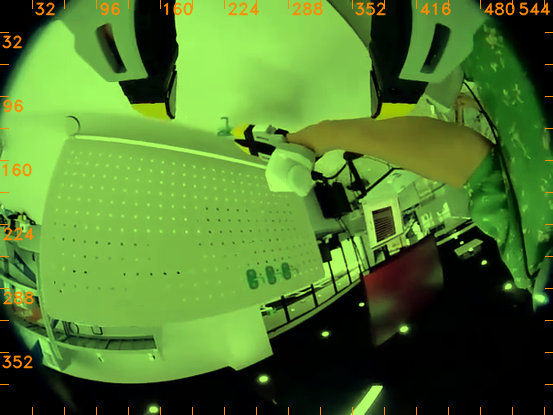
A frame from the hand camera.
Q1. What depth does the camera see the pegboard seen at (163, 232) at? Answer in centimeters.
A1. 28.9 cm.

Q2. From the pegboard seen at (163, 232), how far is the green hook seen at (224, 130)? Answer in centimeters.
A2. 25.3 cm.

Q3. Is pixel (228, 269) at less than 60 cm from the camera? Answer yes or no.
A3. Yes.

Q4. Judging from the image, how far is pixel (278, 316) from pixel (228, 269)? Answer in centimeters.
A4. 391.3 cm.

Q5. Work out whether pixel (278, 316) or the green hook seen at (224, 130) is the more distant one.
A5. Pixel (278, 316).

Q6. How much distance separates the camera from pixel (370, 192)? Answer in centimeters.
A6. 73.0 cm.

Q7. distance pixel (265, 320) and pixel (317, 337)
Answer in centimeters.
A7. 123.8 cm.

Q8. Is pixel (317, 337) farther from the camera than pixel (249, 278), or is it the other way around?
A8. Pixel (317, 337).

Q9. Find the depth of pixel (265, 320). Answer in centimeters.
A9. 320.6 cm.

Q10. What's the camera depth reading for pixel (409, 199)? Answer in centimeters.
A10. 333.9 cm.

